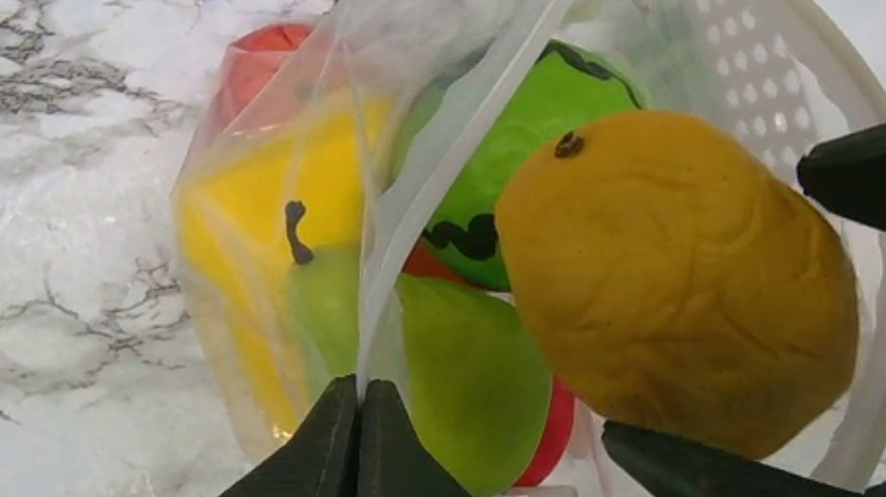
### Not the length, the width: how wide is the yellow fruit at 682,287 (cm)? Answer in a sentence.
For the yellow fruit at 682,287, the width is 7.2 centimeters.

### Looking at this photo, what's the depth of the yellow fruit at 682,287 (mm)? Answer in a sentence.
Relative to the camera, the yellow fruit at 682,287 sits at a depth of 132 millimeters.

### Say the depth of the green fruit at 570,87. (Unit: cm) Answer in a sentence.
Along the camera's viewing axis, the green fruit at 570,87 is 21.5 centimeters out.

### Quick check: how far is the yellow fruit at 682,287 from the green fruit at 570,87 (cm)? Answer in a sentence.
In the real scene, the yellow fruit at 682,287 and the green fruit at 570,87 are separated by 10.1 centimeters, point to point.

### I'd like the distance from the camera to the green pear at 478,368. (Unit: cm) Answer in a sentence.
The green pear at 478,368 appears at a camera distance of 21.9 centimeters.

